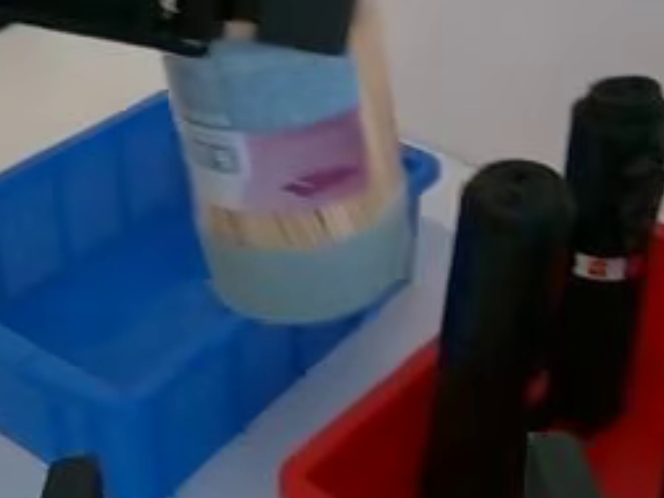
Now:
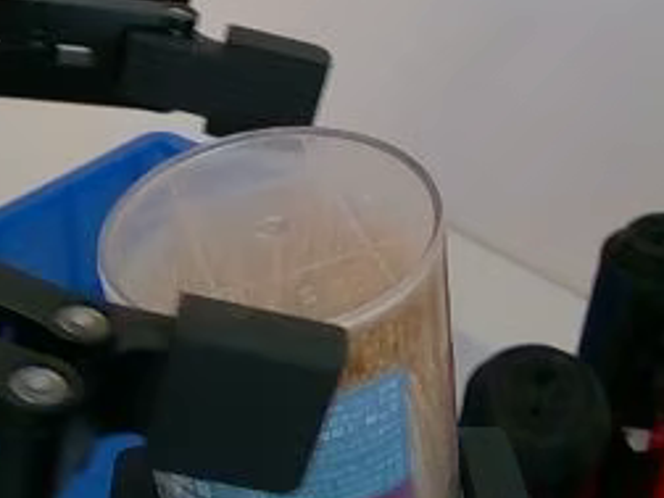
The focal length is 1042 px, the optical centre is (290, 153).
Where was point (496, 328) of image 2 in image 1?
hidden
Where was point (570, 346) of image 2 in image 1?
hidden
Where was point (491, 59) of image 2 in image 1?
out of view
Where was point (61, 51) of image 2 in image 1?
out of view
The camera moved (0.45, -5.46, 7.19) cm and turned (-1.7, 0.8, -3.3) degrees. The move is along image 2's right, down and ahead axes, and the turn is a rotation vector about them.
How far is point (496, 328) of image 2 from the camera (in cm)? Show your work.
Match in image 1: hidden, so can't triangulate
Estimated depth ≈ 53.8 cm
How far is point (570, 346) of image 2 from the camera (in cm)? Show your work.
Match in image 1: hidden, so can't triangulate
Estimated depth ≈ 53.0 cm
